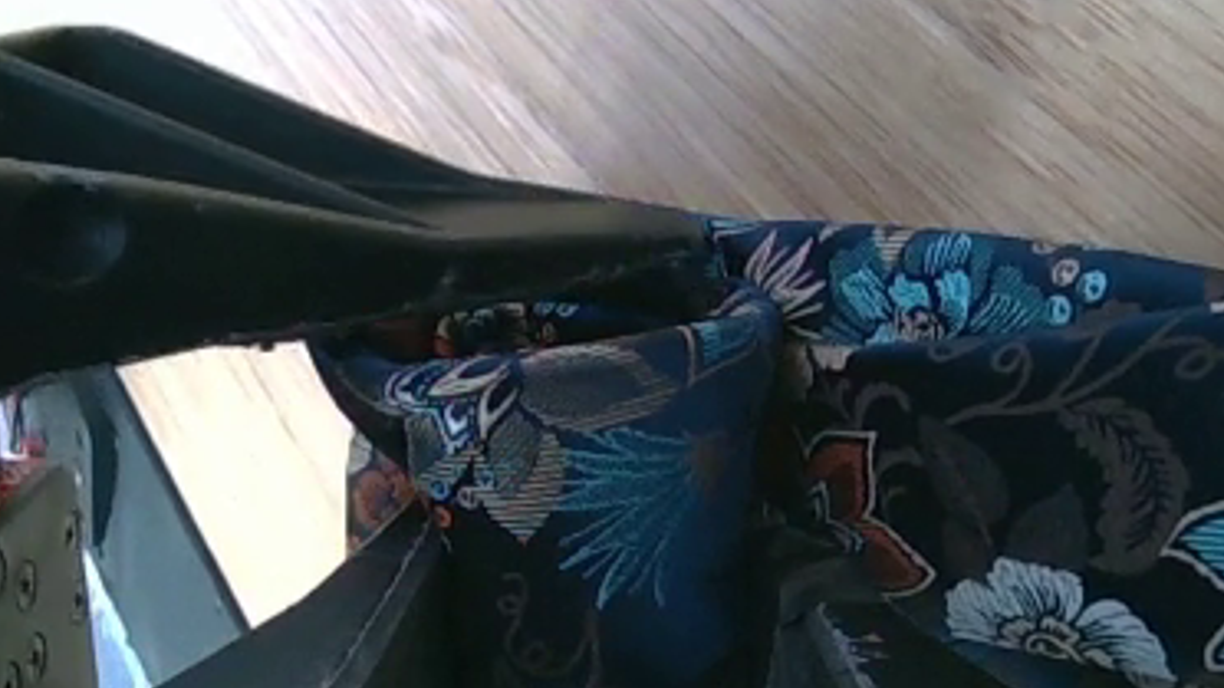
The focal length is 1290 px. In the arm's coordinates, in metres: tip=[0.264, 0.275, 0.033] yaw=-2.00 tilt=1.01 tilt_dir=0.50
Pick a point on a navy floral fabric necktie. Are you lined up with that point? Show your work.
Navy floral fabric necktie: at (1146, 528)
Going straight down, the gripper lands at: (760, 480)
Gap right in the image ≈ 0.060 m
Gap up in the image ≈ 0.021 m (as if seen from straight overhead; perspective puts the point's pixel below the landing spot)
Image right, in the arm's axes = (cos(yaw), sin(yaw)) = (cos(-2.00), sin(-2.00)) = (-0.416, -0.909)
Image up, in the arm's axes = (-sin(yaw), cos(yaw)) = (0.909, -0.416)
Move = gap right · image right + gap up · image up = 0.060 · (-0.416, -0.909) + 0.021 · (0.909, -0.416) = (-0.006, -0.063) m
Goal = tip + move = (0.264, 0.275) + (-0.006, -0.063) = (0.258, 0.212) m
Distance to move = √((-0.006)² + (-0.063)²) = 0.063 m
Lined up (within 0.02 m)? 0.063 ≥ 0.02, so no
